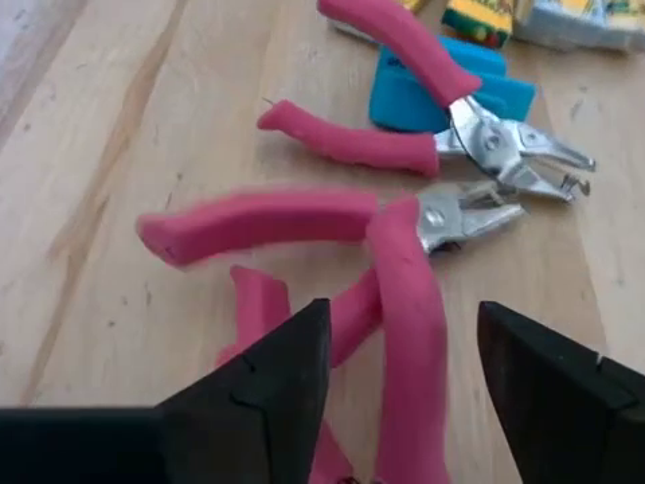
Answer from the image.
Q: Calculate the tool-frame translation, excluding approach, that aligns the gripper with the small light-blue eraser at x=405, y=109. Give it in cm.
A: right by 0.5; up by 4.7
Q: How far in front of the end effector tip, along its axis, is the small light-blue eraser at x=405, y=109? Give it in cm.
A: 6.9
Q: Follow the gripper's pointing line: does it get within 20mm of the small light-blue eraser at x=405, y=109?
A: no
